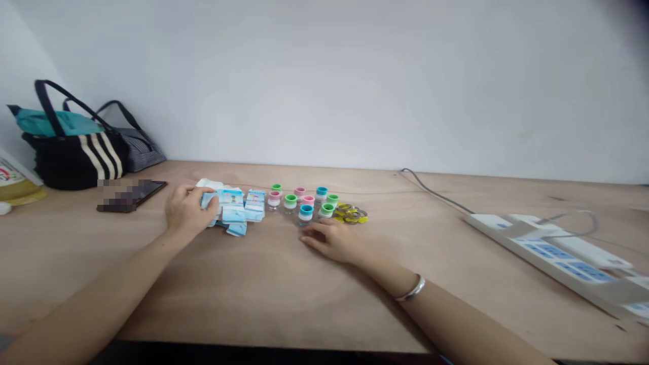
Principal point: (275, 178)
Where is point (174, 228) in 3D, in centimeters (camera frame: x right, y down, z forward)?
(-15.9, 10.4, 25.6)

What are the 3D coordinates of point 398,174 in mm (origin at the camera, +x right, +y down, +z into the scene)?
(503, -23, 663)

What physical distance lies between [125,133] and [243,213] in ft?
1.820

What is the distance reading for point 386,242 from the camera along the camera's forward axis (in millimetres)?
346

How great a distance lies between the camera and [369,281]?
0.258 meters

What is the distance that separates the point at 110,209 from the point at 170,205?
262 mm

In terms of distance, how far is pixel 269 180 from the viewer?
0.559 meters

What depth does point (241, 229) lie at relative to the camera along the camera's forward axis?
1.094ft

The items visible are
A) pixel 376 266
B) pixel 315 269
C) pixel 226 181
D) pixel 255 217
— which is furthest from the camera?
pixel 226 181

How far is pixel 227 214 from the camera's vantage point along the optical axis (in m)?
0.320

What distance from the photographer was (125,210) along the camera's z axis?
0.391 m

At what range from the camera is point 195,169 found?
58.7 centimetres

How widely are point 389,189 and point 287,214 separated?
404mm

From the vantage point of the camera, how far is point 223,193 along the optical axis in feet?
1.229

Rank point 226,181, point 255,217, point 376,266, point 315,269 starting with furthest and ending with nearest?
point 226,181
point 255,217
point 315,269
point 376,266

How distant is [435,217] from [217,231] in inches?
21.62

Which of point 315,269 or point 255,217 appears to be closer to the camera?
point 315,269

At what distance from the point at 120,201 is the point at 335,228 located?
0.499 m

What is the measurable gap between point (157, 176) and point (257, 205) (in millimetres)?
398

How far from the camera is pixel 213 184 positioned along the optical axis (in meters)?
0.417

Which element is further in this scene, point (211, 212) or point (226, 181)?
point (226, 181)

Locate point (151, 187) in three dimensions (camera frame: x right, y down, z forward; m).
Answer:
(-0.364, 0.034, 0.476)

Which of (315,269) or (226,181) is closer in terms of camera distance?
(315,269)
